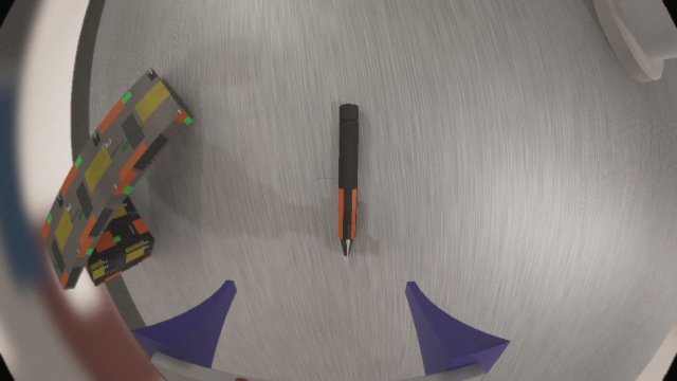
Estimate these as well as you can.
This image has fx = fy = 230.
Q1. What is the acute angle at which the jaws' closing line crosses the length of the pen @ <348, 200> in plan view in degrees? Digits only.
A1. 89

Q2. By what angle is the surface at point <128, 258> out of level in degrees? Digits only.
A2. 90

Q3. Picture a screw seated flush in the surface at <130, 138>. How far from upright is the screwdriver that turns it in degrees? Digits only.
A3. 30

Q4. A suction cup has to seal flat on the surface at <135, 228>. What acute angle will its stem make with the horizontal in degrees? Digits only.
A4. 0

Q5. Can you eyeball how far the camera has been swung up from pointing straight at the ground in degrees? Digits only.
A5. 18

